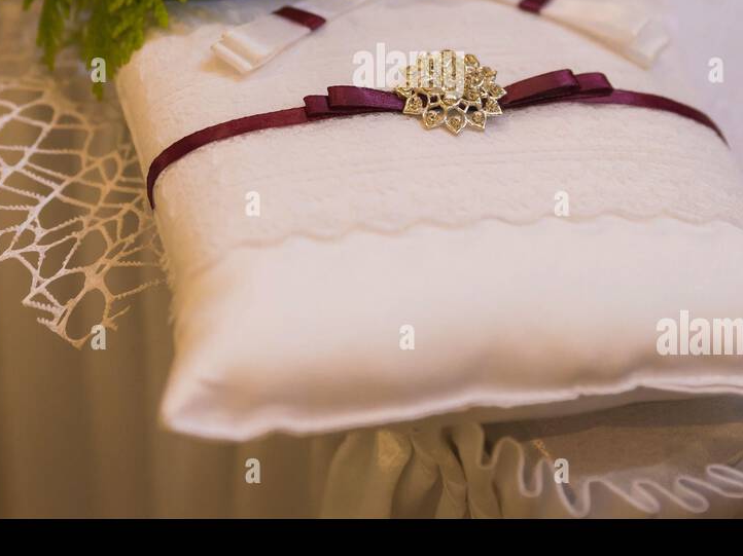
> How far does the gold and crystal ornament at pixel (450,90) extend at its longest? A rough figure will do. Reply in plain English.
Roughly 3 cm.
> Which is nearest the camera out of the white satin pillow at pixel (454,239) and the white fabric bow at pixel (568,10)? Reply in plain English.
The white satin pillow is closest.
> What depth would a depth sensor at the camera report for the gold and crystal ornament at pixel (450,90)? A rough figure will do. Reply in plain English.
Estimated at 46 cm.
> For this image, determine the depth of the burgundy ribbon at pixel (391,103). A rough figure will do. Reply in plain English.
The depth is 46 cm.
